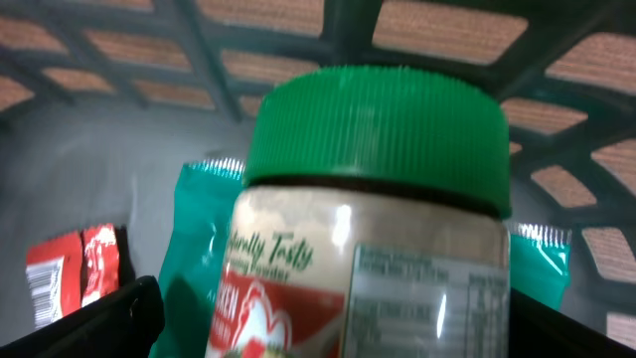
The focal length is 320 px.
Question: Am I, at my fingertips, closer than 0.87 in to the small jar?
Answer: no

Question: Work out how far the gripper fingertips are from the red packet at pixel (54, 258). Tell me briefly.
Answer: The red packet at pixel (54, 258) is 3.9 in away.

Question: State the gripper-frame displacement from the fingertips to the green packet at pixel (209, 188). Tell me briefly.
Answer: 1.5 in to the left, 0.7 in up and 1.3 in forward, gripper frame.

